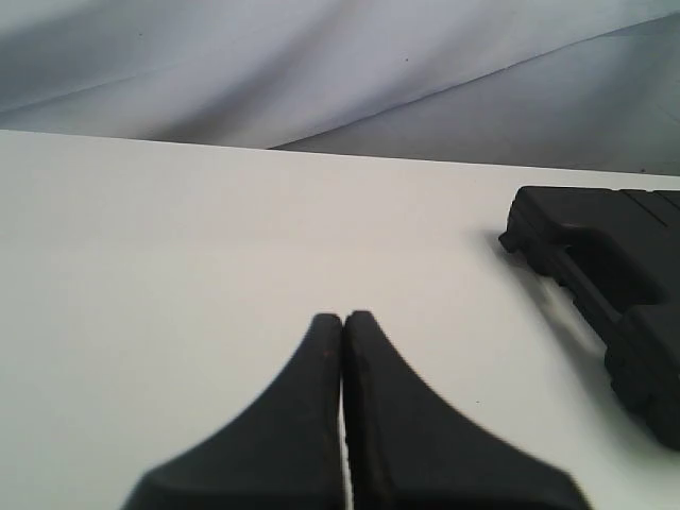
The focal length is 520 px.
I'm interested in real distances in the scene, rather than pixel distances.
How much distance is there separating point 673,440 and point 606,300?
106 mm

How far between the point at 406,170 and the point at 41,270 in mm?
417

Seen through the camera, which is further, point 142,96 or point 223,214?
point 142,96

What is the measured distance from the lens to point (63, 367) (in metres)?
0.35

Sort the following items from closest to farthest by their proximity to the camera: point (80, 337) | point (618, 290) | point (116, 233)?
point (80, 337) → point (618, 290) → point (116, 233)

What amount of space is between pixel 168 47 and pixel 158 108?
0.11 metres

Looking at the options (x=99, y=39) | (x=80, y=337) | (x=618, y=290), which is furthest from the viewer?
(x=99, y=39)

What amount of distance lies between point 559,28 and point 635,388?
72.4 cm

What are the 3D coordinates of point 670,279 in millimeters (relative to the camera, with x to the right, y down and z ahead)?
(252, 37, 400)

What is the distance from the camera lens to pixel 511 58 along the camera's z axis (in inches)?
35.77

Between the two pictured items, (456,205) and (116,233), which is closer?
(116,233)

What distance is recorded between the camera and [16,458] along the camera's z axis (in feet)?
0.97

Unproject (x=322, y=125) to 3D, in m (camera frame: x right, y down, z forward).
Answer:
(-0.029, -0.194, 0.962)

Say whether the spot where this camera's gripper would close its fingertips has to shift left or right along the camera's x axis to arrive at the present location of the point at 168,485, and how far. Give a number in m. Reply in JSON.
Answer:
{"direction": "left", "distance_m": 0.019}

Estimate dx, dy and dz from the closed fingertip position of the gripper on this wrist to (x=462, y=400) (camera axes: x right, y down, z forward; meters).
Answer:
(0.083, 0.082, 0.237)

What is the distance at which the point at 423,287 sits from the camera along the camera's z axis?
459 millimetres

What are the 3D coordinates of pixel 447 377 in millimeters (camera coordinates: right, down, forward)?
(78, 104, 373)

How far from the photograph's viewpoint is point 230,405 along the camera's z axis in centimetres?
33.7

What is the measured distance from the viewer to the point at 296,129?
37.97 inches

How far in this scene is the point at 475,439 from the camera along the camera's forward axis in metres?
0.07

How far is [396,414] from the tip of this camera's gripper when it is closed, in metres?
0.05

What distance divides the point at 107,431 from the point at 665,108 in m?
1.04

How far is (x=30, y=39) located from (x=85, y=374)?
74.4cm

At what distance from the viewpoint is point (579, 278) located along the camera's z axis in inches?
16.65

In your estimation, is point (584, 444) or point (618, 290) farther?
point (618, 290)

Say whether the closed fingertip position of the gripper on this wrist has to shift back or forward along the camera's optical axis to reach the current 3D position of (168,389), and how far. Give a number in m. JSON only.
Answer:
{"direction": "forward", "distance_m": 0.224}

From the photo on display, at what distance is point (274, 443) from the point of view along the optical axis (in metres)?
0.07
